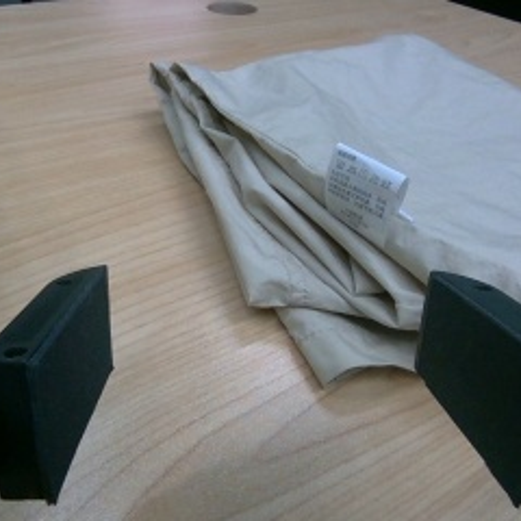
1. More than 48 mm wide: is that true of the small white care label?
No
